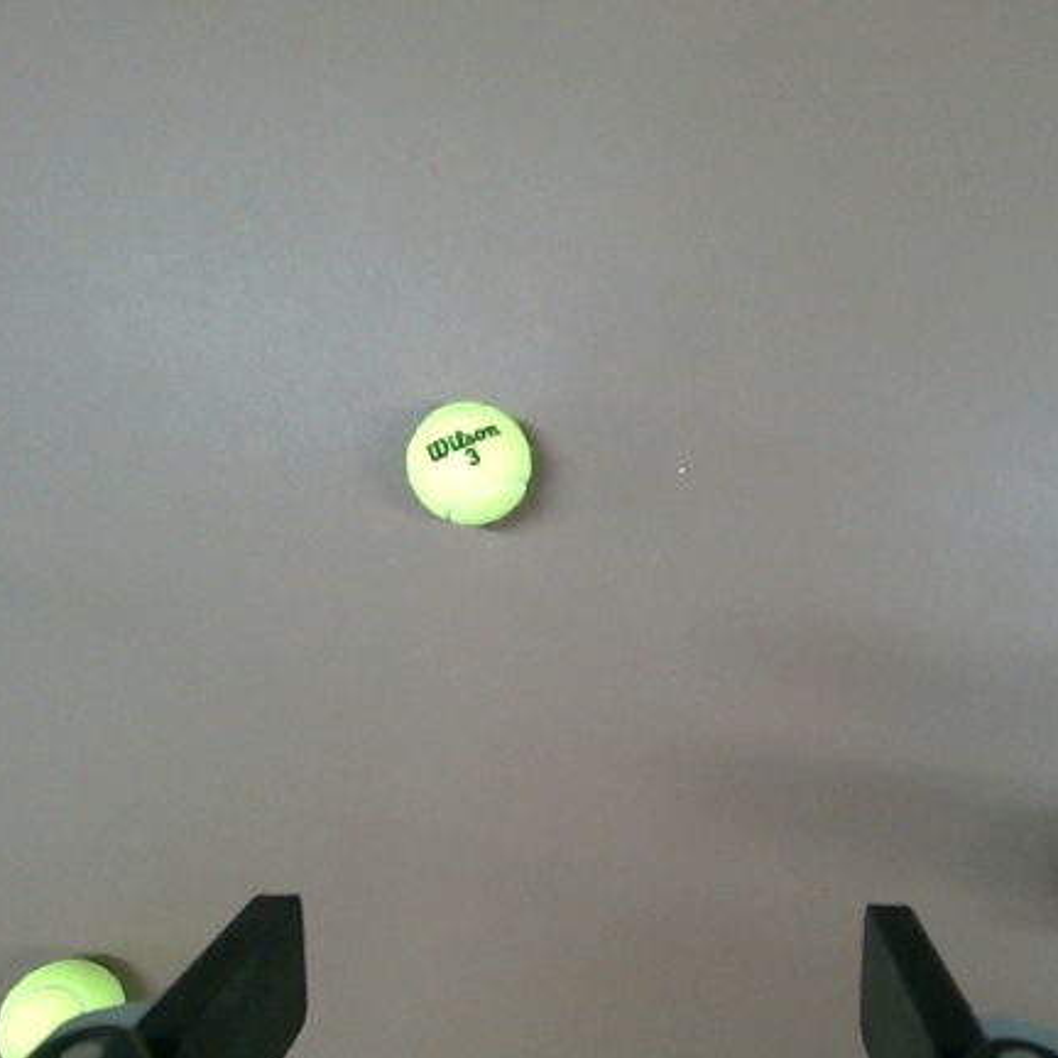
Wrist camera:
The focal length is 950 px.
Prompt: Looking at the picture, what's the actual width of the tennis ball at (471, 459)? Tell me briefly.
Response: 0.067 m or so.

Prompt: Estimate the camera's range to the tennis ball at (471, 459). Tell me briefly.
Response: Its depth is about 0.511 m.

